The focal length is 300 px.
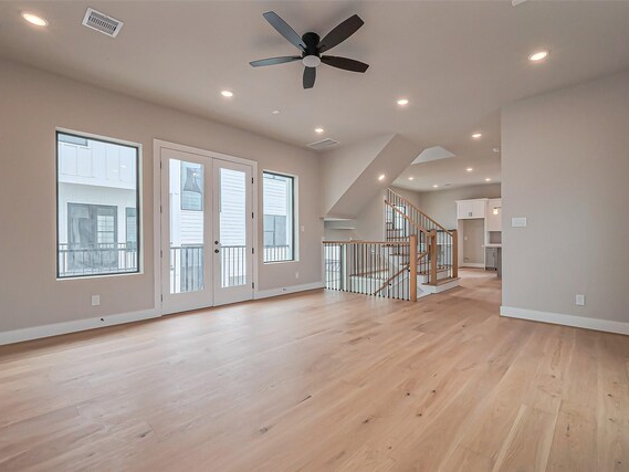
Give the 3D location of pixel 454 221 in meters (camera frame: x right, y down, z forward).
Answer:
(5.38, -0.55, 11.81)

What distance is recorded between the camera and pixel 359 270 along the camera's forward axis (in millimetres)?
7314

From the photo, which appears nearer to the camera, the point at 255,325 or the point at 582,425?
the point at 582,425

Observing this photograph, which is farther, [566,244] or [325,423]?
[566,244]

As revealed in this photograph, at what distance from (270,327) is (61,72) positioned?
3.88 metres

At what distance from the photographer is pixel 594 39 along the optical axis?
9.78 feet

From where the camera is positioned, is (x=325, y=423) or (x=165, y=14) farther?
(x=165, y=14)

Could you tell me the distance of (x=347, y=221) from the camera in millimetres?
8021

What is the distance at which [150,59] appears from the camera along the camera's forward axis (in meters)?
3.12

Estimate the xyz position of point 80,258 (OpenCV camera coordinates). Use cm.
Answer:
(-293, 28, 366)

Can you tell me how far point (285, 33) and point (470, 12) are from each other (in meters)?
1.56

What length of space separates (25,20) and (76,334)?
320cm

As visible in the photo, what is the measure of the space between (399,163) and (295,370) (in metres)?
5.33

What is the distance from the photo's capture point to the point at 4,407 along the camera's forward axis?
6.53 feet

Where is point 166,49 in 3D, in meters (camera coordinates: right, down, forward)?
(-1.49, -1.87, 2.97)

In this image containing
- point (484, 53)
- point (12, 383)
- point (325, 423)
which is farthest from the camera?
point (484, 53)

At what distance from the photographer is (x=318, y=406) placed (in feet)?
6.70

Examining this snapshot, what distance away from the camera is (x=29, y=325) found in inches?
128

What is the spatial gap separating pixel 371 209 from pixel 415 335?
462 centimetres

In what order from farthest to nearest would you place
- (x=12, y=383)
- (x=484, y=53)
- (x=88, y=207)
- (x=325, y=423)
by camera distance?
(x=88, y=207) → (x=484, y=53) → (x=12, y=383) → (x=325, y=423)

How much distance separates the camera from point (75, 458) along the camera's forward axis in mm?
1526

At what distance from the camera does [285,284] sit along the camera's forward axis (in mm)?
6068

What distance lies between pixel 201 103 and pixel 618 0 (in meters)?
4.38
